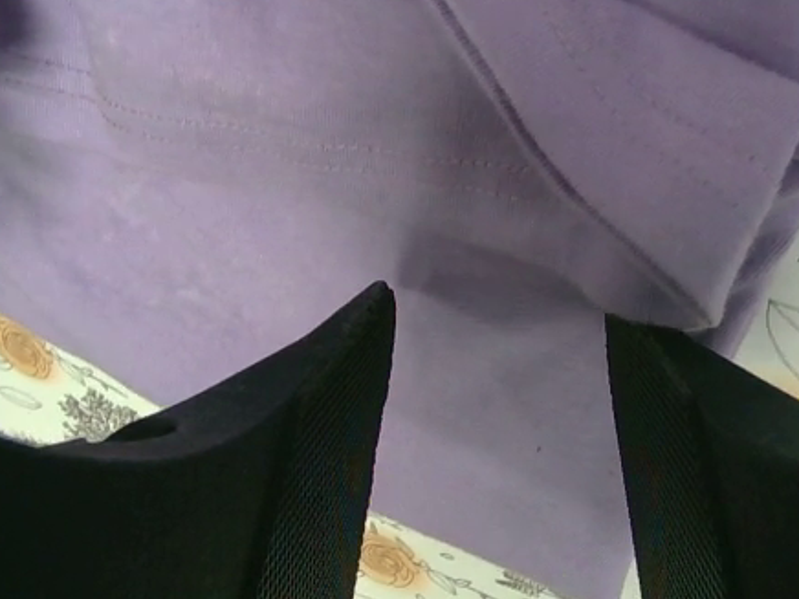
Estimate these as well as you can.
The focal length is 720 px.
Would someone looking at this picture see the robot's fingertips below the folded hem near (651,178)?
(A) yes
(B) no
A
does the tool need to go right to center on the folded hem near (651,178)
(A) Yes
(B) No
A
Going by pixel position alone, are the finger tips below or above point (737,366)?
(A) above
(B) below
A
